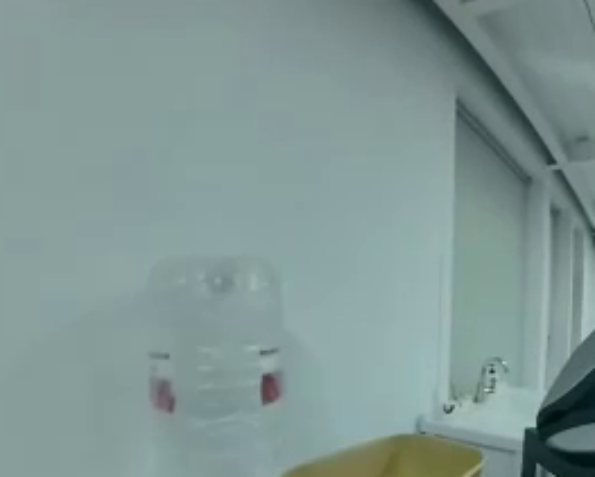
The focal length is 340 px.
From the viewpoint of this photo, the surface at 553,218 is 321 cm away.
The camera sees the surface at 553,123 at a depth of 237 cm.
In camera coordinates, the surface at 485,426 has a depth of 105 cm.
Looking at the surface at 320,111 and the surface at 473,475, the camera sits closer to the surface at 473,475.
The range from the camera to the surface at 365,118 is 129 cm.
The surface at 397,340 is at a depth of 123 cm.
